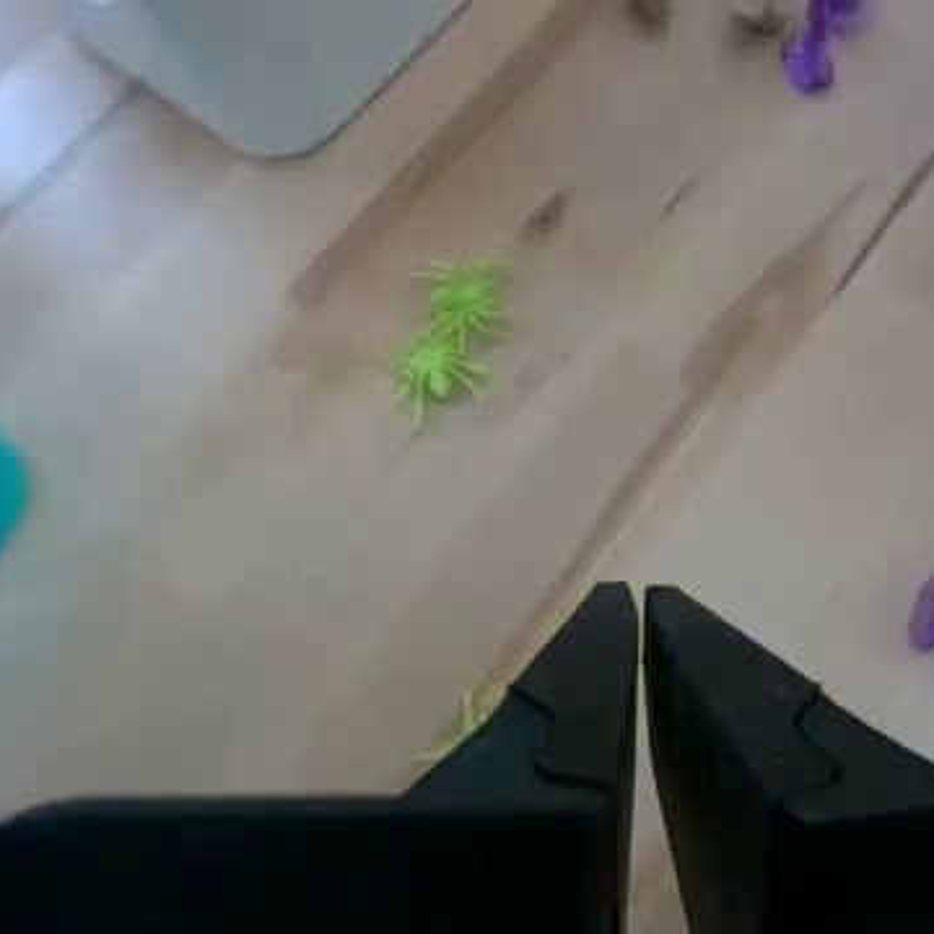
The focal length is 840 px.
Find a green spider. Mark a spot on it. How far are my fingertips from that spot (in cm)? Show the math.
Where the fingertips would meet: pixel (640, 621), depth ≈ 11.0 cm
Green spider: pixel (431, 367), depth ≈ 23.9 cm
Forward = object depth - fingertip depth = 23.9 - 11.0 = 12.9 cm
Right of the fingertips ≈ -4.7 cm
Down from the fingertips ≈ -5.0 cm
Distance = sqrt(forward^2 + right^2 + down^2) = sqrt(12.9^2 + (-4.7)^2 + (-5.0)^2) = 14.6 cm
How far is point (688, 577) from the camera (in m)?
0.221
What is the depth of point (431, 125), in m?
0.265
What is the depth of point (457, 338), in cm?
24.3
